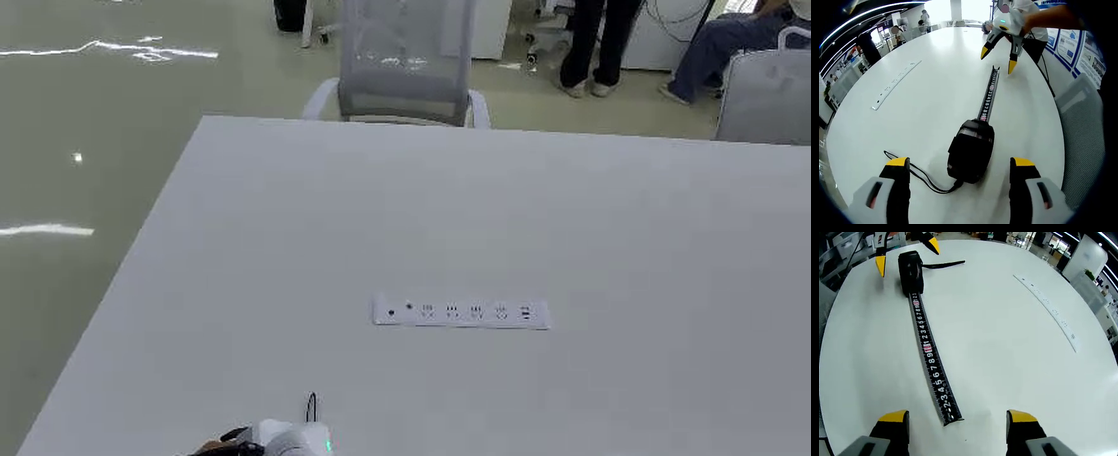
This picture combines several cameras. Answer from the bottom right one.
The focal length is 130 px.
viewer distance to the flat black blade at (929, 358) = 0.159 meters.
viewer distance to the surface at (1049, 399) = 0.167 meters.
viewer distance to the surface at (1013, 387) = 0.169 meters.
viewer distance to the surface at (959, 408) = 0.144 meters.
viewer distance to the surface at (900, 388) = 0.141 meters.
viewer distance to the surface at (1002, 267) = 0.367 meters.
